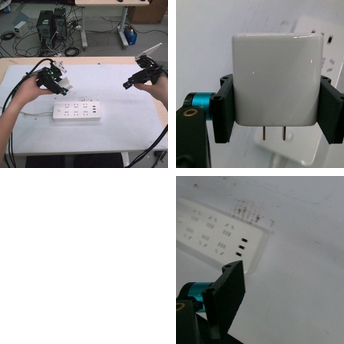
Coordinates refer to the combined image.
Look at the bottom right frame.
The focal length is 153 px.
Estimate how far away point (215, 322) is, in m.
0.068
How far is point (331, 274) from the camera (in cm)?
26.7
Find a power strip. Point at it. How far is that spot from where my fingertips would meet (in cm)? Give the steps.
Where the fingertips would meet: pixel (294, 269), depth ≈ 11.2 cm
Power strip: pixel (216, 236), depth ≈ 29.5 cm
Forward = object depth - fingertip depth = 29.5 - 11.2 = 18.3 cm
Right of the fingertips ≈ -13.7 cm
Down from the fingertips ≈ -5.3 cm
Straight-line distance = √(forward² + right² + down²) = √(18.3² + (-13.7)² + (-5.3)²) = 23.5 cm
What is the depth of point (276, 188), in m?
0.301
